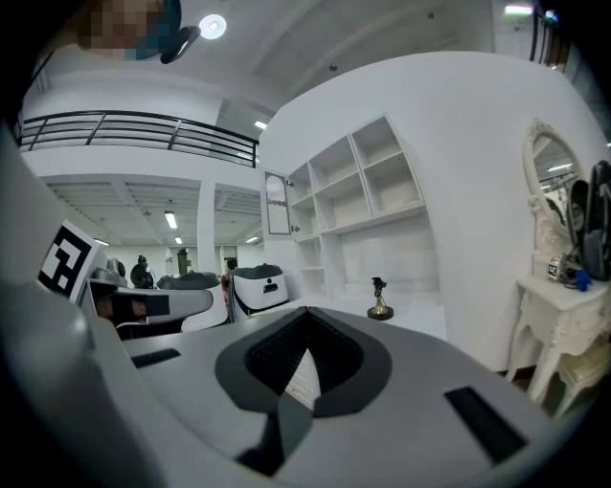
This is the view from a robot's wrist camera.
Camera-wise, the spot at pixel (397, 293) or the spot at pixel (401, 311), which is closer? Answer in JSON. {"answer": "spot at pixel (401, 311)"}
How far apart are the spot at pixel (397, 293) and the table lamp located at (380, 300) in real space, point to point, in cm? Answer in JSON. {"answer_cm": 38.4}
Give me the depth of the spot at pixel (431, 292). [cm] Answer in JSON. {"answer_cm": 70.6}
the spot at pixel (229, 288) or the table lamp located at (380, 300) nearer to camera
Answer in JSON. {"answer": "table lamp located at (380, 300)"}
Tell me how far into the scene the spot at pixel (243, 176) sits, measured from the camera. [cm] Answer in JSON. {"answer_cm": 232.1}
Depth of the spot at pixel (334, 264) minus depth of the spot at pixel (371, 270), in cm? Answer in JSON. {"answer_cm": 50.2}
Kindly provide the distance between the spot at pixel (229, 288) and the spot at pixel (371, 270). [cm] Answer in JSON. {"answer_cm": 145.6}
